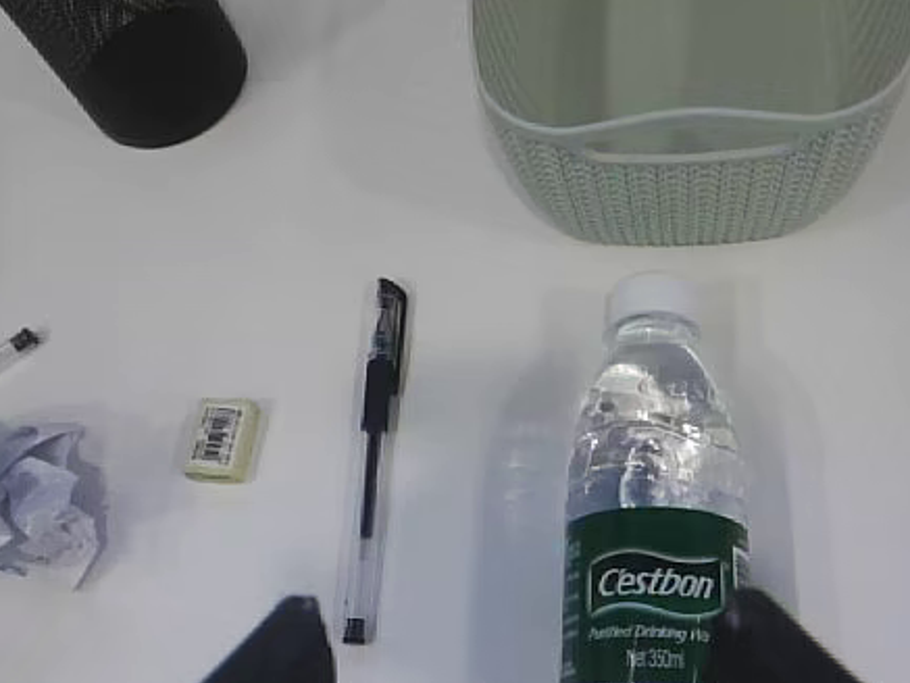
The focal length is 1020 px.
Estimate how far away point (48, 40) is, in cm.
42.5
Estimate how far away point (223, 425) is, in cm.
40.4
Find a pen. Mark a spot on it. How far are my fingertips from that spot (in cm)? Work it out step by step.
Where the fingertips would meet: at (513, 622), depth: about 12.1 cm
Pen: at (382, 390), depth: about 40.5 cm
Forward = object depth - fingertip depth = 40.5 - 12.1 = 28.4 cm
Right of the fingertips: about -5.5 cm
Down from the fingertips: about -3.2 cm
Total distance = sqrt(forward^2 + right^2 + down^2) = sqrt(28.4^2 + (-5.5)^2 + (-3.2)^2) = 29.1 cm
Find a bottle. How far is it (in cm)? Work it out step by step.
Location: (654, 509)
Opposite edges: (568, 534), (747, 540)
Apparent size = sqrt((747 - 568)^2 + (540 - 534)^2) = 179 px
Real size: about 5.7 cm
Depth = focal length * real size / apparent size = 1020 * 5.7 / 179 = 32.5 cm
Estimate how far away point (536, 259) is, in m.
0.427
